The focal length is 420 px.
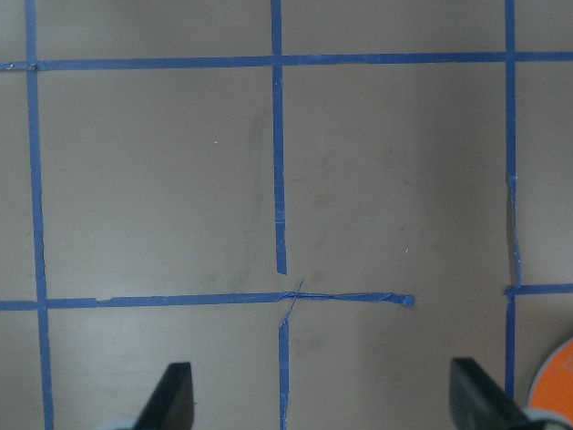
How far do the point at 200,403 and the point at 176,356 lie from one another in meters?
0.055

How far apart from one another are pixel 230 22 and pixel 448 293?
35.1 cm

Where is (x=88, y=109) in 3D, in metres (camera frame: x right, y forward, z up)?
(-0.195, 0.419, 0.104)

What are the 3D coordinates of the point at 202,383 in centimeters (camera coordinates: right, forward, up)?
(-8.6, 43.7, -17.5)

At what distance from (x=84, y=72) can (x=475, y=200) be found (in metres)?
0.411

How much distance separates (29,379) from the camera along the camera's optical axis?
1.422 feet

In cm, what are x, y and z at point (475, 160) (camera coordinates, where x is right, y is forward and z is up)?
(19.2, 42.8, 5.5)

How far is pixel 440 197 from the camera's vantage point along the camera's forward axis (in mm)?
430

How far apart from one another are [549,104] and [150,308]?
454 mm

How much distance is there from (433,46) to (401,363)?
323mm

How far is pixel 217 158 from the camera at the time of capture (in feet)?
1.392

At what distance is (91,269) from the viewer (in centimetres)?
42.8

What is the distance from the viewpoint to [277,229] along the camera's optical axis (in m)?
0.429

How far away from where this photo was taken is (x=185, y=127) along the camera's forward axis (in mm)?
422

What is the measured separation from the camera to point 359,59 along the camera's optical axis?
0.421 meters

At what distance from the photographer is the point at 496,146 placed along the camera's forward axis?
42.8 centimetres

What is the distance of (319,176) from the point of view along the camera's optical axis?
1.401ft

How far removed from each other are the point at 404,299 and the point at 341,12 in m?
0.295
